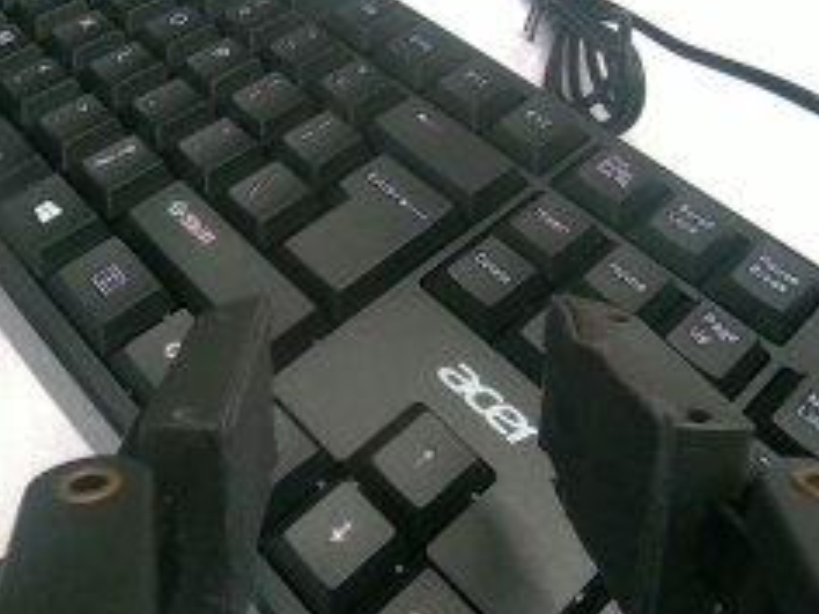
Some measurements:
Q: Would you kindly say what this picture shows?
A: It shows a close-up of a black Acer computer keyboard, with the dark fingers of a gripper in the foreground.
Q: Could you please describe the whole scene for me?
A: A black keyboard with light lettering and an Acer logo lies at an angle on a white surface. A bundled black cable sits behind it near the top right, and dark gripper fingers reach in from the bottom.
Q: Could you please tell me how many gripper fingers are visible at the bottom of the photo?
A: Two gripper fingers.
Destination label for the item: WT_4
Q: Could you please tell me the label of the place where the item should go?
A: WT_4
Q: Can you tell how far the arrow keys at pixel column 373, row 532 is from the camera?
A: 119 millimeters
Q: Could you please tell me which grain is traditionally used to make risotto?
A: Rice, often Arborio.
